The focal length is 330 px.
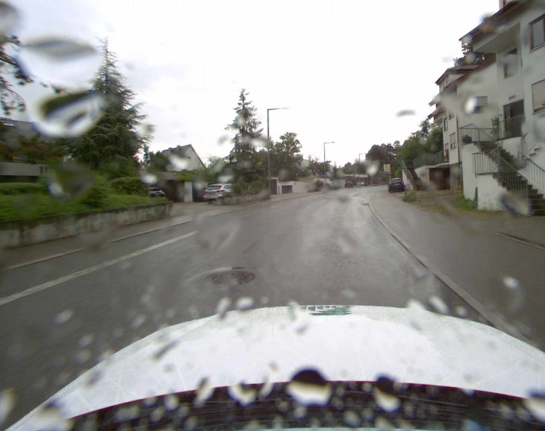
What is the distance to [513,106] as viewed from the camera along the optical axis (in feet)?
51.2

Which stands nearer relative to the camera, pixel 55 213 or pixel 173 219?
pixel 55 213

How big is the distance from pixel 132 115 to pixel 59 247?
53.2 ft

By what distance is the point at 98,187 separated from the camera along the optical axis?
11292mm

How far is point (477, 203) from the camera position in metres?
13.4

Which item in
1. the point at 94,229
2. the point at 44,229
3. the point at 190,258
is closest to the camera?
the point at 190,258

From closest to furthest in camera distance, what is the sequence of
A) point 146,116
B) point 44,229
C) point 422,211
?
point 44,229 → point 422,211 → point 146,116

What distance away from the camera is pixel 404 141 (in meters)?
41.3

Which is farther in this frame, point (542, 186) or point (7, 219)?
point (542, 186)

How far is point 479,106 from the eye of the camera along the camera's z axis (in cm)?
2479

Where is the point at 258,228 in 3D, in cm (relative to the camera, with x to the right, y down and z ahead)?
(-40, 41, 1175)

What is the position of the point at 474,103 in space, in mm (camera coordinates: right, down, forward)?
(16977, -9245, 24844)

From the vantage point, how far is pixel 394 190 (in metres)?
34.3

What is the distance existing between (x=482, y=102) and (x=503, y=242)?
78.5ft

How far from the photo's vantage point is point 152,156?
37.4 metres

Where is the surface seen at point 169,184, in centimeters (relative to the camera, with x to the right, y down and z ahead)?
(-941, -305, 3240)

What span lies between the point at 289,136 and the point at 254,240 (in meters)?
58.3

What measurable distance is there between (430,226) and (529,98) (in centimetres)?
903

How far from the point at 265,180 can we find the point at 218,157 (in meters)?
7.32

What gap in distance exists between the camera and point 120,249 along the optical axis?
865 cm

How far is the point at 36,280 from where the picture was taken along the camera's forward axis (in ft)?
19.8

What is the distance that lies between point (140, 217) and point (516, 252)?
1211 cm
